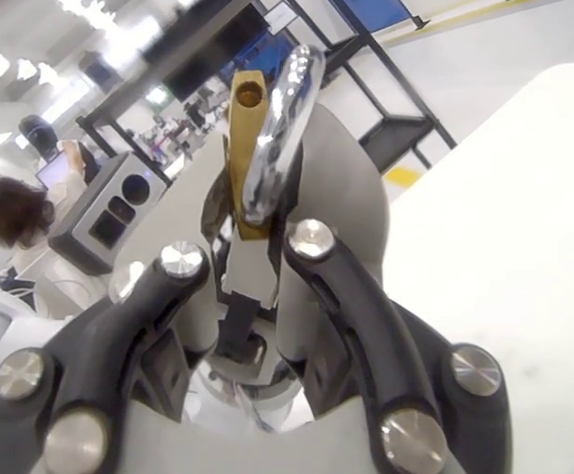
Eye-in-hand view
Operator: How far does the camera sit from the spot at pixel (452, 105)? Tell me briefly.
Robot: The camera is separated from the spot at pixel (452, 105) by 243.3cm.
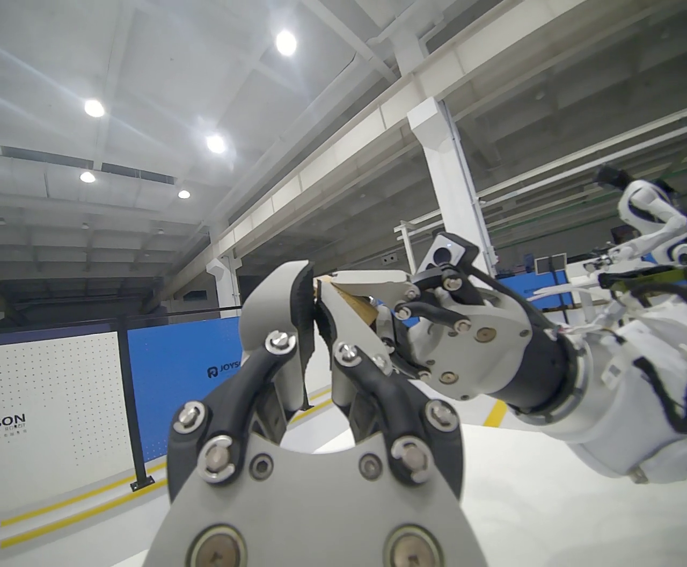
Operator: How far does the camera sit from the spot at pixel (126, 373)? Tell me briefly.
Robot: The camera is separated from the spot at pixel (126, 373) by 168.3cm.
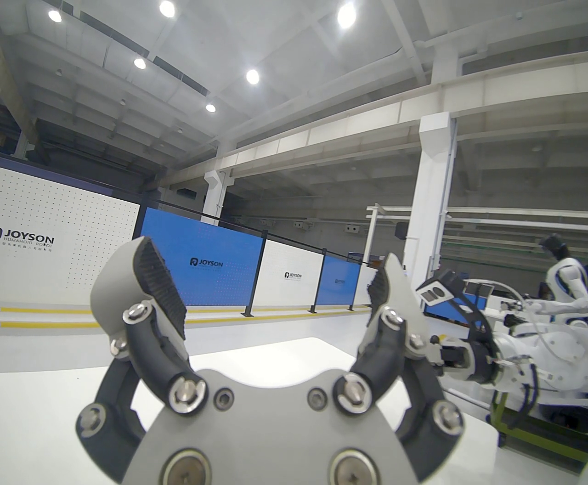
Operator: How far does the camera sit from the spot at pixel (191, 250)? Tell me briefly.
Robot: The camera is separated from the spot at pixel (191, 250) by 228.0cm.
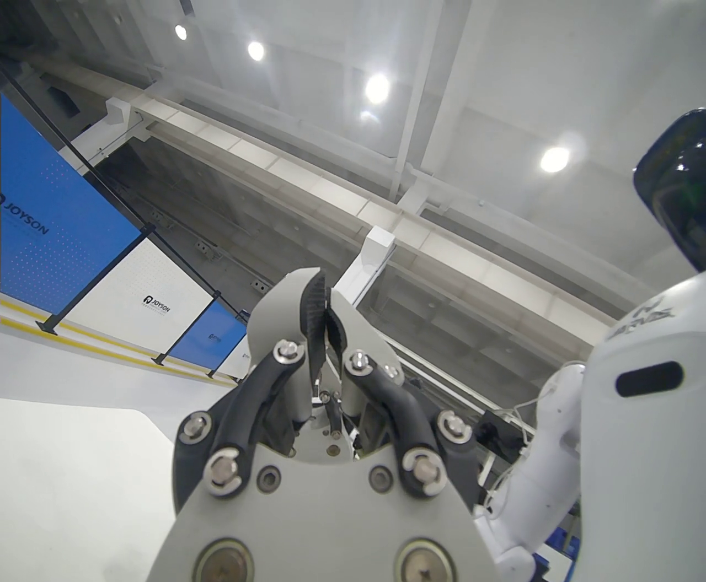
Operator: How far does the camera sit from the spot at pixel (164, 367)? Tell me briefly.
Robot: The camera is separated from the spot at pixel (164, 367) by 313.9cm.
